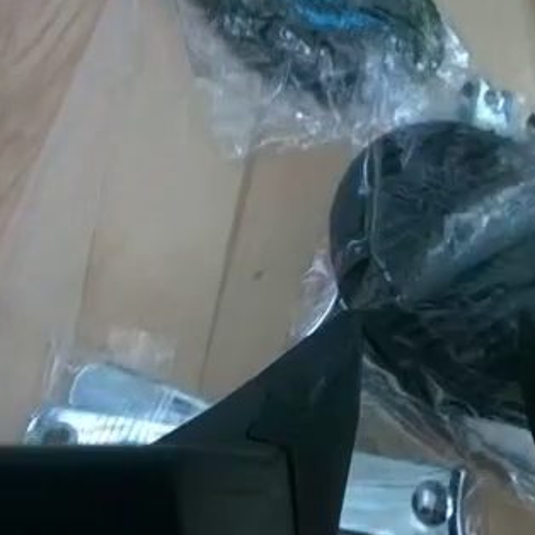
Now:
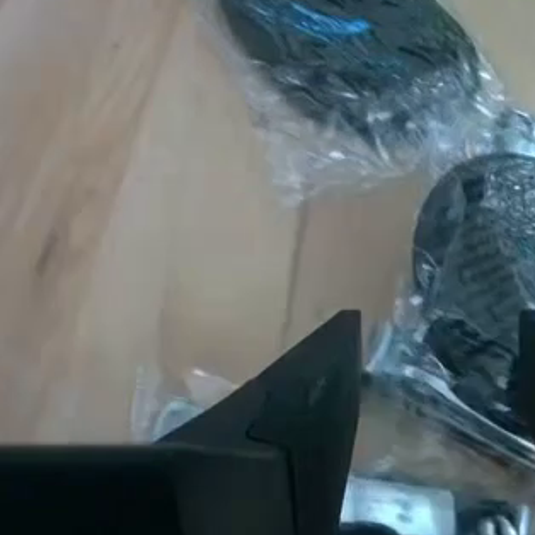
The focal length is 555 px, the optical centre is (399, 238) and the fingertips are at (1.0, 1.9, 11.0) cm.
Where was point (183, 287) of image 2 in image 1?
[113, 237]
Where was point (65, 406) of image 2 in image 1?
out of view
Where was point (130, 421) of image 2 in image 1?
[41, 380]
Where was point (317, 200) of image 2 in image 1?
[263, 153]
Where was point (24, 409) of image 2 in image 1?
out of view
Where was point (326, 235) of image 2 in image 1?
[269, 191]
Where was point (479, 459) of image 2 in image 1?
[419, 431]
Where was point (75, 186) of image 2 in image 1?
out of view
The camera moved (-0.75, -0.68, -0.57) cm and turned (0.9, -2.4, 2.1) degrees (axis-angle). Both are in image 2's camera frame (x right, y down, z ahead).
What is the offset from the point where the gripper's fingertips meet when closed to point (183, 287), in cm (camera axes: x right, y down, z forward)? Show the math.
In image 1: (113, 237)
Lens distortion: small
With the camera's turn undone = (113, 237) rotated by (-0.9, 2.4, -2.1) degrees = (142, 256)
Parallax in x = 142 - 183 = -41 px
Pixels from centre = 142 - 399 = -257 px
Depth = (focal length * move right - pixels from centre * move ahead) / parallax = (555 * (-0.75) - (-257) * (-0.57)) / (-41) = (-416.25 - 146.49) / (-41) = -562.74 / (-41) = 13.7 cm
Right of the camera = (x - centre x) * depth / focal length = (183 - 399) * 13.7 / 555 = -5.3 cm
Down from the camera = (y - centre y) * depth / focal length = (287 - 238) * 13.7 / 555 = 1.2 cm
Offset = (right, down, depth) - fingertips = (-5.3, 1.2, 13.7) - (1.0, 1.9, 11.0) = (-6.3, -0.7, 2.7) cm
Would the fingertips close on that exact spot? no
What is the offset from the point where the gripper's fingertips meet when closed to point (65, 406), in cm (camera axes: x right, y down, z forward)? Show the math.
In image 1: out of view, so can't triangulate
Estimated depth: about 10.9 cm
Right of the camera = (x - centre x) * depth / focal length = (65 - 399) * 10.9 / 555 = -6.6 cm
Down from the camera = (y - centre y) * depth / focal length = (406 - 238) * 10.9 / 555 = 3.3 cm
Offset = (right, down, depth) - fingertips = (-6.6, 3.3, 10.9) - (1.0, 1.9, 11.0) = (-7.6, 1.4, -0.1) cm
Would the fingertips close on that exact spot? no
